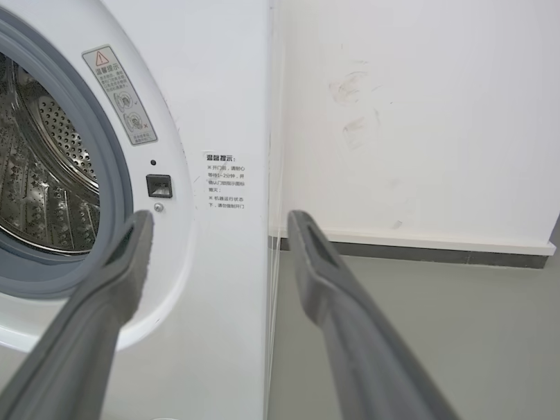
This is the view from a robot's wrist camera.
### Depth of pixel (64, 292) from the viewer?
Roughly 37.0 centimeters.

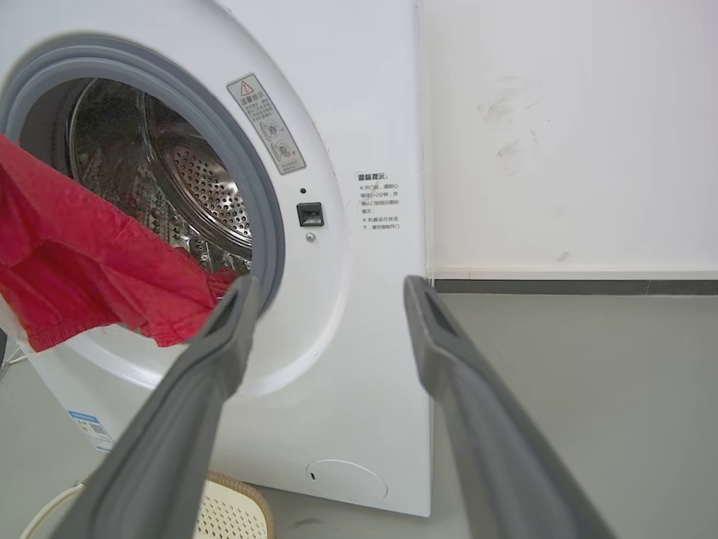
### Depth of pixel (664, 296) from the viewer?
Roughly 90.6 centimeters.

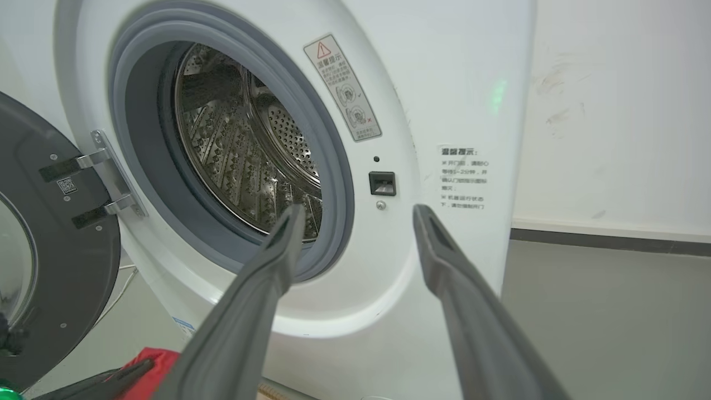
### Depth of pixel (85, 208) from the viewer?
Roughly 36.8 centimeters.

